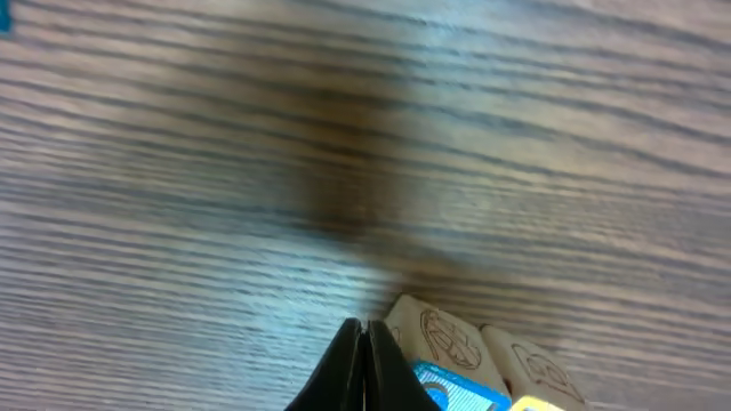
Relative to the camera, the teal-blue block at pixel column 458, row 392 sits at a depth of 9.3 cm.
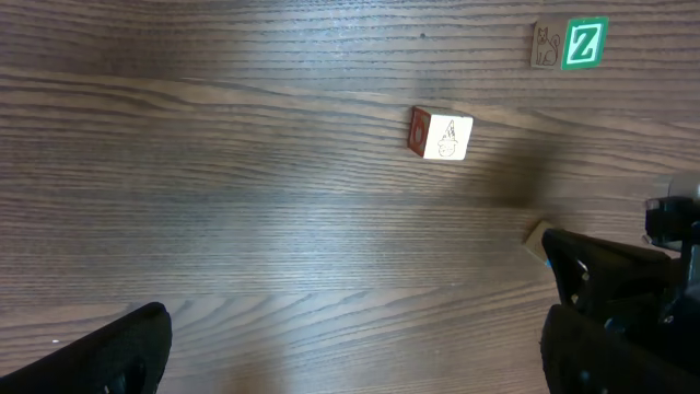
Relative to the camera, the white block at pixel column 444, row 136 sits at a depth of 23.1 cm.
